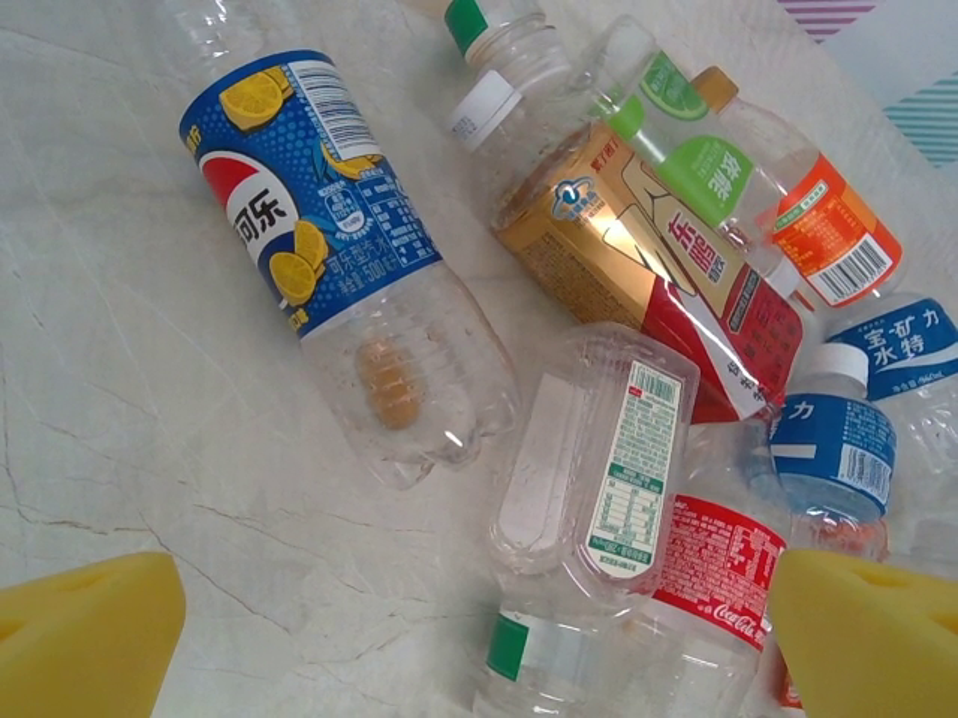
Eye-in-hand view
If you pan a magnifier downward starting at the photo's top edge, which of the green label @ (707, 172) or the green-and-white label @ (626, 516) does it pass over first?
the green label

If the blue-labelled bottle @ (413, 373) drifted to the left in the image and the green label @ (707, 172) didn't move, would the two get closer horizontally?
no

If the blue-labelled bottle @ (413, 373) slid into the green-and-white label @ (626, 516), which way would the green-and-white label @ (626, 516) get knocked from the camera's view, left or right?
right

